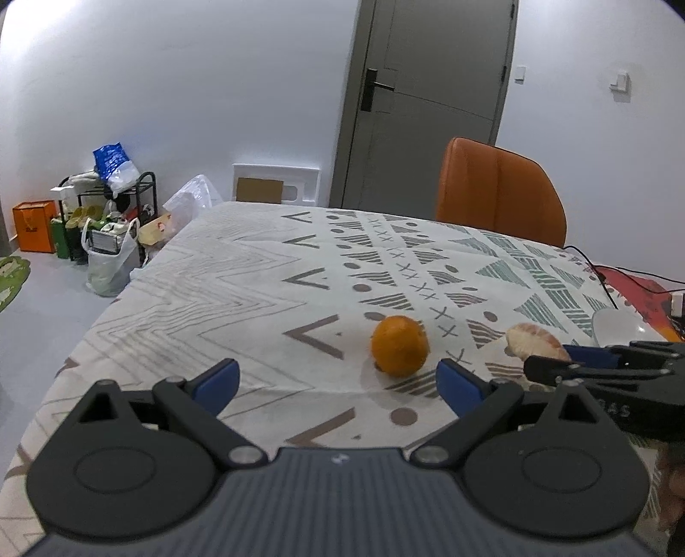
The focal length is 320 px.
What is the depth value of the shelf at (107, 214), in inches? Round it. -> 53 in
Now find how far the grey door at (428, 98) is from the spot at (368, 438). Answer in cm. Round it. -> 170 cm
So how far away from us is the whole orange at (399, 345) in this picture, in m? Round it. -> 0.20 m
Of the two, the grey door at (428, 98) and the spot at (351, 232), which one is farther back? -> the grey door at (428, 98)
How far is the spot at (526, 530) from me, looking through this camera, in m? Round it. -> 0.03 m
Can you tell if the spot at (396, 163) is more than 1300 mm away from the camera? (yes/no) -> yes
